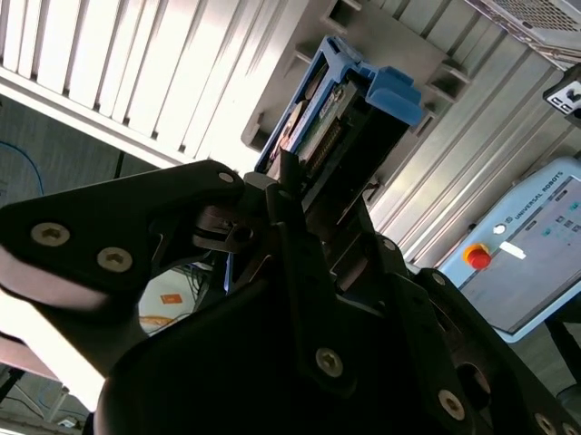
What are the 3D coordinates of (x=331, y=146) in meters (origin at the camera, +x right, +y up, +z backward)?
(0.016, 0.027, -0.138)

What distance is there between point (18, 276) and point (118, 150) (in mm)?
1461

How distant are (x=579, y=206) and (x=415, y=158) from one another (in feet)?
0.783

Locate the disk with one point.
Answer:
(349, 112)

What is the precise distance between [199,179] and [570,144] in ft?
1.812

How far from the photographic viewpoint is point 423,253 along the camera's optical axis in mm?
572

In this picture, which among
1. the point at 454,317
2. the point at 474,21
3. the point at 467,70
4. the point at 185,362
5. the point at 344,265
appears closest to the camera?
the point at 185,362

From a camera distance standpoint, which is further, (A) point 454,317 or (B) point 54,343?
(A) point 454,317

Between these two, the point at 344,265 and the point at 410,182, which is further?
the point at 410,182

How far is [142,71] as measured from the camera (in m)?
0.440

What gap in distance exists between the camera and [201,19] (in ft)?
1.339

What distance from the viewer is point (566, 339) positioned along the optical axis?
100.9 centimetres

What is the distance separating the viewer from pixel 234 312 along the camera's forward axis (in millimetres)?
76

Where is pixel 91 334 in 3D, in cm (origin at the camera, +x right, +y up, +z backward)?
(-3.7, -2.3, -6.7)

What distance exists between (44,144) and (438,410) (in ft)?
5.418

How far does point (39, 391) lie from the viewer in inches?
82.22

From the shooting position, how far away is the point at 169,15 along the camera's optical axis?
407 millimetres

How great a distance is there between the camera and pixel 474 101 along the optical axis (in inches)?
17.67
